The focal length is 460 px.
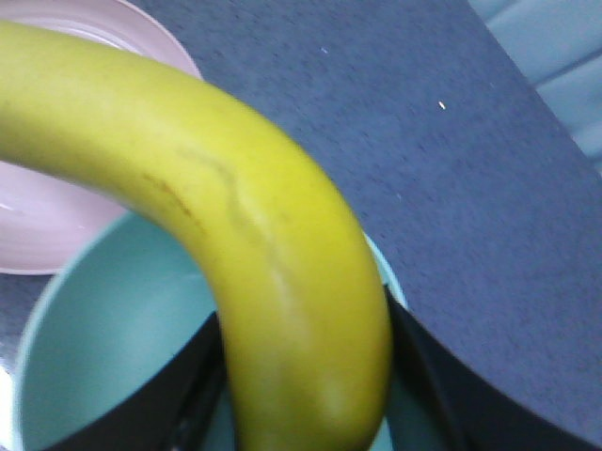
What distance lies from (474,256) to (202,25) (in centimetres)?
31.2

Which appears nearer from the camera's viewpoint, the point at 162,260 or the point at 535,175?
the point at 162,260

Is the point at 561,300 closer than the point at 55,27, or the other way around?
the point at 55,27

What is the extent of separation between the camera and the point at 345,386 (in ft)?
0.28

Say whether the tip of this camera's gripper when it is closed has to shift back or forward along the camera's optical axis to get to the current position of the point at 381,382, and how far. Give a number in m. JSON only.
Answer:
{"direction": "back", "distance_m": 0.024}

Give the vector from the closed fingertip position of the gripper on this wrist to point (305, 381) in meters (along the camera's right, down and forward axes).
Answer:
(-0.002, -0.001, -0.031)

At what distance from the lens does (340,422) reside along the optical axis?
0.09 m

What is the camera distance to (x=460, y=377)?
0.261 feet

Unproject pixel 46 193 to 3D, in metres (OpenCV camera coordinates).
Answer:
(-0.159, -0.014, 0.296)

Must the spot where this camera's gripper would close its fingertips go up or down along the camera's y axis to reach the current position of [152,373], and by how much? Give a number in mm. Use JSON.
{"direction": "down", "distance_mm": 64}

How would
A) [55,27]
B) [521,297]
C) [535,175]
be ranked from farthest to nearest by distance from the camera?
1. [535,175]
2. [521,297]
3. [55,27]

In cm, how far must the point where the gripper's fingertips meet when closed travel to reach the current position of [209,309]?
20.0

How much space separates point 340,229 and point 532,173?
46.3 cm

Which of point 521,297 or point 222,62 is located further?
point 521,297

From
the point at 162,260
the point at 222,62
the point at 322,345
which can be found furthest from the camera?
the point at 222,62

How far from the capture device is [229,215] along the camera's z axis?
0.09 meters

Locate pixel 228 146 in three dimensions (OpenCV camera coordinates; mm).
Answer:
(-14, -14, 92)

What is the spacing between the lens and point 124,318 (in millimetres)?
277

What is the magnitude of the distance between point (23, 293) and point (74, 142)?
0.23 meters

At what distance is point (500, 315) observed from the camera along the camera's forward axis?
42.7 centimetres

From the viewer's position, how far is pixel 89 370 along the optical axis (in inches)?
9.93

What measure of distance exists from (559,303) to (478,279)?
0.10m

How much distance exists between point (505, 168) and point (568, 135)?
0.361 feet

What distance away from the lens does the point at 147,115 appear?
9.2 centimetres

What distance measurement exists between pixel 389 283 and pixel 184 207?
0.661 feet

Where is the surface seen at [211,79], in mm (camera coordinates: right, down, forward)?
(-68, -107, 366)

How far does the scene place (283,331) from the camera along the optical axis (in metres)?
0.09
